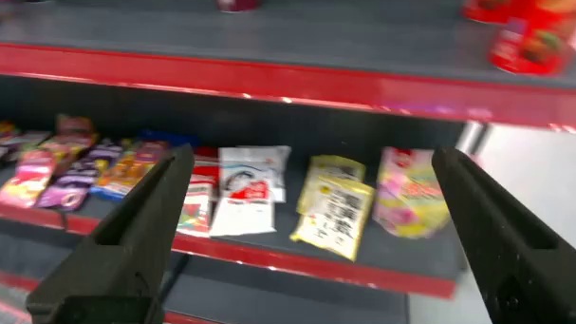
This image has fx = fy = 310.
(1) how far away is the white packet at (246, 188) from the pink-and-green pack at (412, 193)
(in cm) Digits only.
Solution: 35.0
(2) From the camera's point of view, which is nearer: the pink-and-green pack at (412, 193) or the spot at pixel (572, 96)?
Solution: spot at pixel (572, 96)
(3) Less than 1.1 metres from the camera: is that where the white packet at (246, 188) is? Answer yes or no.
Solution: yes
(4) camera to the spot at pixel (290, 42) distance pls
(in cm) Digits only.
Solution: 39.1
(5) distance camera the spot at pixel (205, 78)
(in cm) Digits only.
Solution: 37.4
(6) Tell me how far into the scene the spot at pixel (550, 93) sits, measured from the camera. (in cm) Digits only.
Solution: 30.8
